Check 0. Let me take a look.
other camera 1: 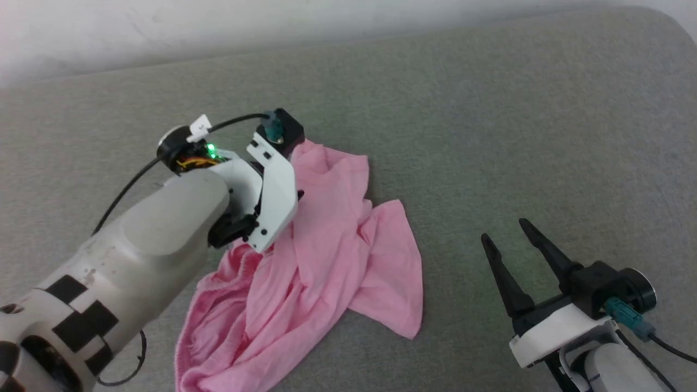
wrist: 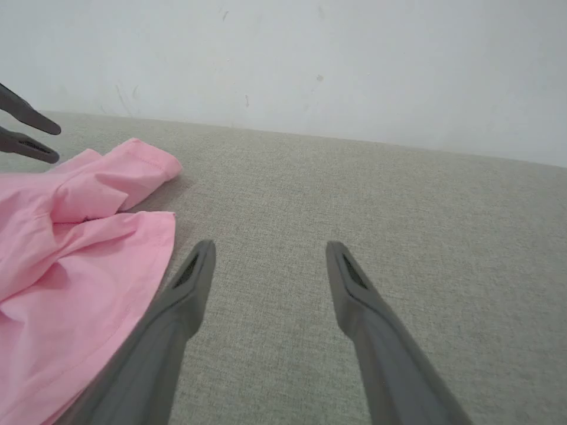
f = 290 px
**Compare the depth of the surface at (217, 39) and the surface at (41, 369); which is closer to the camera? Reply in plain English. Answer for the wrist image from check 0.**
Out of the surface at (217, 39) and the surface at (41, 369), closest to the camera is the surface at (41, 369).

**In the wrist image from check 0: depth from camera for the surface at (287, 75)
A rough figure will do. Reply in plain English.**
The range from the camera to the surface at (287, 75) is 48 cm.

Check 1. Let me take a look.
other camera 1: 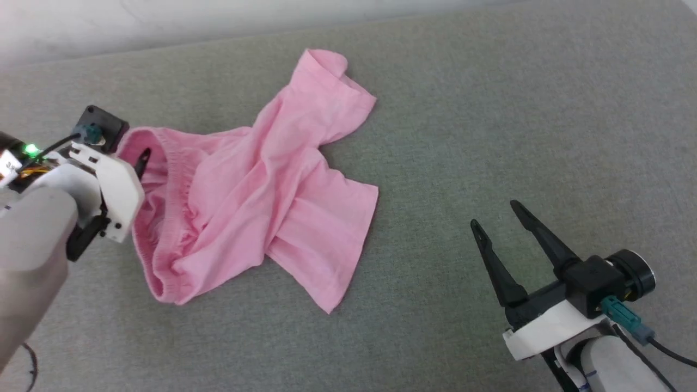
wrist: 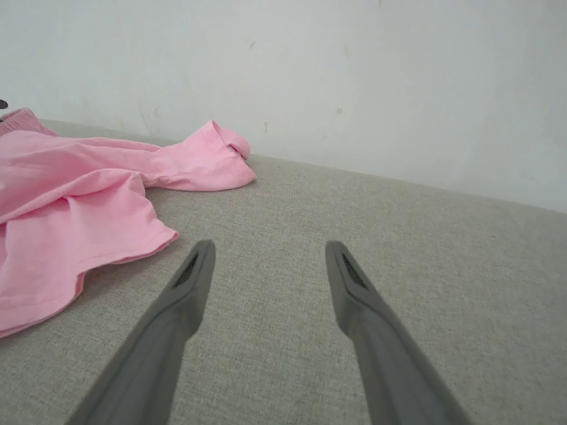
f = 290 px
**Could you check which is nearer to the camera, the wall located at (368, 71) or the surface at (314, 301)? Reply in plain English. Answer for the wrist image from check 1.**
Between the wall located at (368, 71) and the surface at (314, 301), the one closer to the camera is the surface at (314, 301).

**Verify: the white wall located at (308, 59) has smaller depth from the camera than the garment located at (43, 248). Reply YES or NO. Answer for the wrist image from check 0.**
NO

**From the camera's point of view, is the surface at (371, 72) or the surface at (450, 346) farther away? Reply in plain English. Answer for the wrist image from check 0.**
In terms of distance to the camera, between the surface at (450, 346) and the surface at (371, 72) the larger belongs to the surface at (371, 72).

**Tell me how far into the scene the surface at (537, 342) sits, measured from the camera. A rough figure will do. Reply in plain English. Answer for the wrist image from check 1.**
The scene depth at the surface at (537, 342) is 20 cm.

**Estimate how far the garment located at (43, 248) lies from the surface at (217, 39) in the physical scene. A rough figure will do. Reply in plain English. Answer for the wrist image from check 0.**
The Euclidean distance from the surface at (217, 39) to the garment located at (43, 248) measures 43 cm.

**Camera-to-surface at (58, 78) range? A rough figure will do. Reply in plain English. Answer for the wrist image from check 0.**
The image puts the surface at (58, 78) at a depth of 57 cm.

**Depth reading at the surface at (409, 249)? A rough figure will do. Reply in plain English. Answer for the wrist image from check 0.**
Seen from the camera, the surface at (409, 249) lies at a depth of 22 cm.

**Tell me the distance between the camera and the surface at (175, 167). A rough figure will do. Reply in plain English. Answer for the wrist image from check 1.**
The camera is separated from the surface at (175, 167) by 31 cm.

